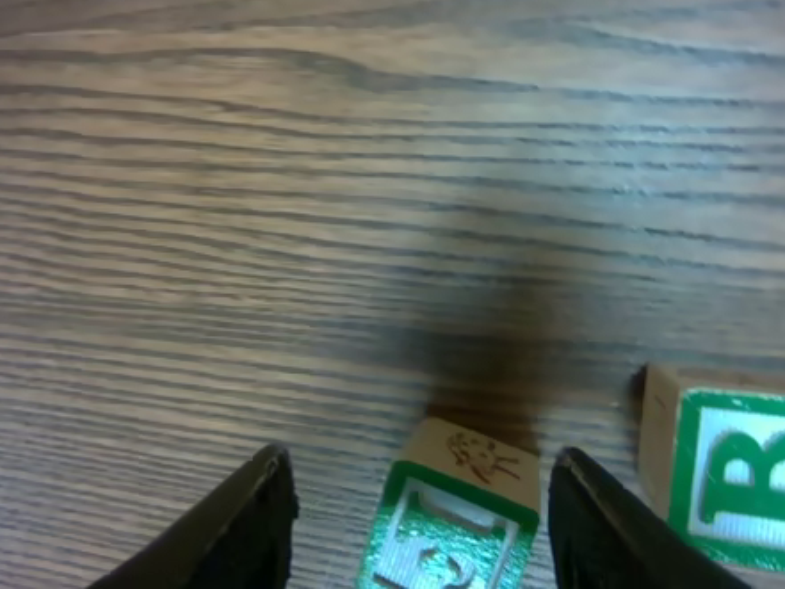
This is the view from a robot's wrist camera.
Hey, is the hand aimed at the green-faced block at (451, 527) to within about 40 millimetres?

Yes.

